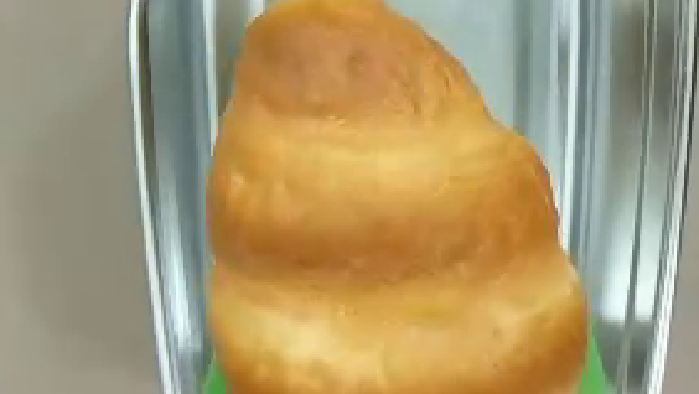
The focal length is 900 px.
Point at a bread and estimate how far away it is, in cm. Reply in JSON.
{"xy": [392, 296], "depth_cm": 10.3}
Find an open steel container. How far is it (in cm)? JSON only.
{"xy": [628, 100], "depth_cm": 23.2}
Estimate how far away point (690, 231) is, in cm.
28.3
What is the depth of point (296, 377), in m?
0.100
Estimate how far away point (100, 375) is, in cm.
26.2
